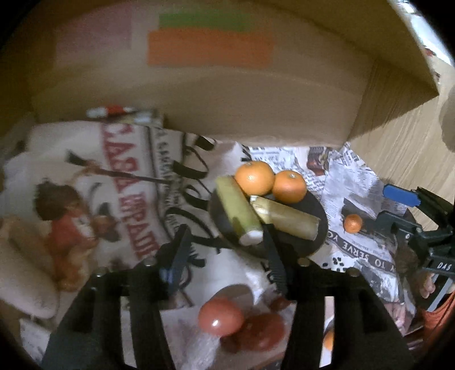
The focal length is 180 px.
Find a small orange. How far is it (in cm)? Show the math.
Position in the image: (255, 176)
Edges: (246, 162), (266, 193)
Size in pixels = sqrt((266 - 246)**2 + (193 - 162)**2) = 37 px
Actual size ~ 6.0 cm
Distance = focal length * actual size / size in pixels = 180 * 6.0 / 37 = 29.2 cm
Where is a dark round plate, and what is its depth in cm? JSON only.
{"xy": [308, 204], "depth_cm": 29.3}
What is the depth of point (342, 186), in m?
0.371
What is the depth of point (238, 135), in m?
0.345
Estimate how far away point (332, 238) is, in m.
0.252
